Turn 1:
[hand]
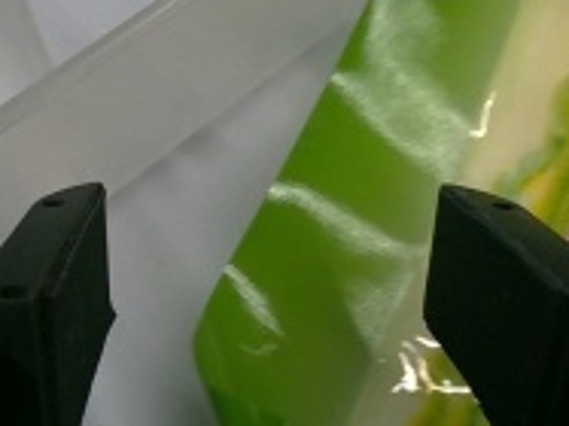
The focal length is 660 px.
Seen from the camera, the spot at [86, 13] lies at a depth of 17.2 cm.
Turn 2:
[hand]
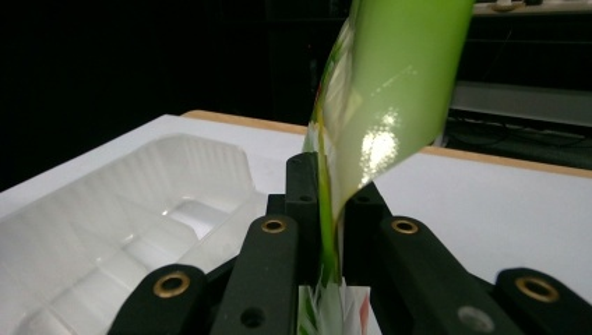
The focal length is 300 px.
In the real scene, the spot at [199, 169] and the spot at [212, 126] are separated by 26.1 cm, point to point.
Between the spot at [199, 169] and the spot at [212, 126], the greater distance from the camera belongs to the spot at [212, 126].
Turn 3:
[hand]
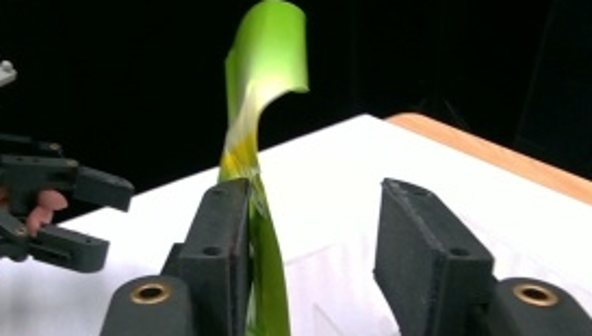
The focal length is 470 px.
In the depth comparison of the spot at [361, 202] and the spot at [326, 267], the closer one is the spot at [326, 267].
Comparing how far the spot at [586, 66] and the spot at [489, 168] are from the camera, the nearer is the spot at [489, 168].
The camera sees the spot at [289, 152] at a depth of 55.9 cm.
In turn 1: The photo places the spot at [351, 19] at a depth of 17.3 cm.
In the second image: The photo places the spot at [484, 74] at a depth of 150.6 cm.
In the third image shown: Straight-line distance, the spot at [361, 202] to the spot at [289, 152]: 13.4 cm.
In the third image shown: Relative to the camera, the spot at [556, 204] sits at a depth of 42.9 cm.
